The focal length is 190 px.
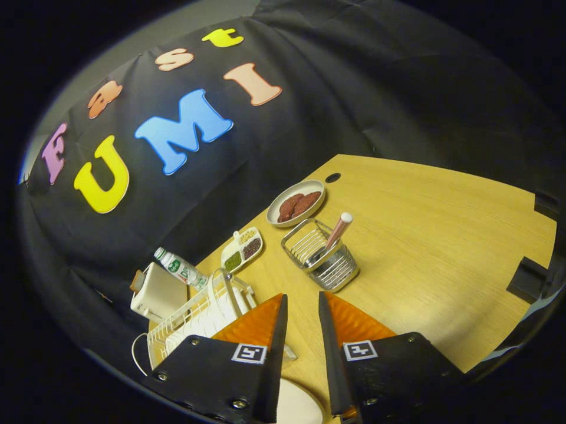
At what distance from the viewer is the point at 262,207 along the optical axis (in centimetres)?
81.9

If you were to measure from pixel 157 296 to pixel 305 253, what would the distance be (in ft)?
1.351

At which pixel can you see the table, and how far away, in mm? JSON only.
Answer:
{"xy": [438, 253], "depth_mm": 195}

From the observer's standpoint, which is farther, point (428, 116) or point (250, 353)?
point (428, 116)

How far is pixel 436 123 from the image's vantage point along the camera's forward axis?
0.445 metres

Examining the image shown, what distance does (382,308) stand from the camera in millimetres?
191

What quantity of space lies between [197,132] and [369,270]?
790 mm

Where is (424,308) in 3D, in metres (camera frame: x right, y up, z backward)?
(0.163, -0.131, -0.153)

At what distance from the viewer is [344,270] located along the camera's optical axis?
0.818 feet

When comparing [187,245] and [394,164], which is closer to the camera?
[394,164]

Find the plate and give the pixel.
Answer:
(297, 406)

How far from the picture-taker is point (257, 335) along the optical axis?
0.082 metres

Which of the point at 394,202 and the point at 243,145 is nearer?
the point at 394,202

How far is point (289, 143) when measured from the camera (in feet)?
2.612

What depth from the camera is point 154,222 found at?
0.673 meters

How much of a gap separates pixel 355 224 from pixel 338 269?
0.465ft

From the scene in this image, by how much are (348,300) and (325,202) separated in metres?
0.307

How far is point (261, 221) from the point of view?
0.644 m

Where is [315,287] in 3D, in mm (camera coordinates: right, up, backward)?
(52, -143, -292)
